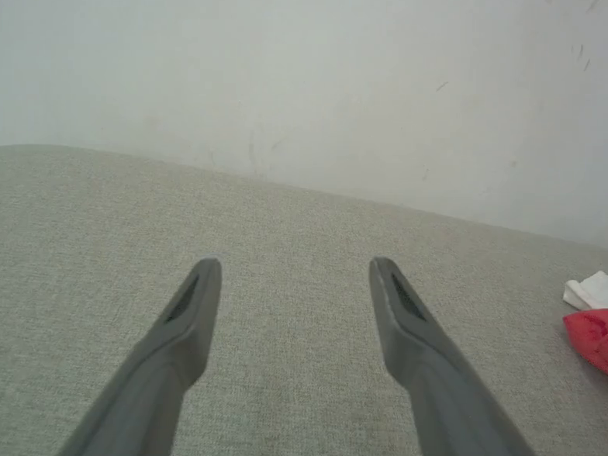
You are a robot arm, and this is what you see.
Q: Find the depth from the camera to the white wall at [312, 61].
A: I'd say 0.49 m.
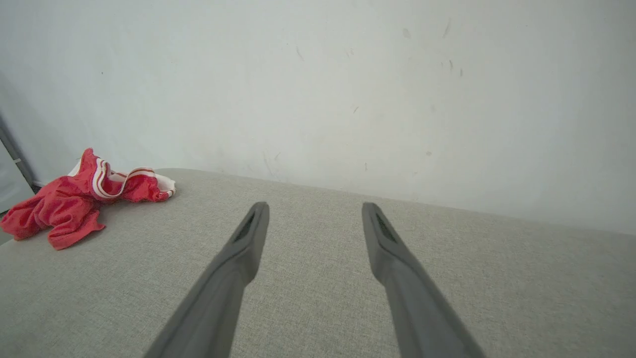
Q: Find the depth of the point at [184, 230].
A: I'd say 0.34 m.
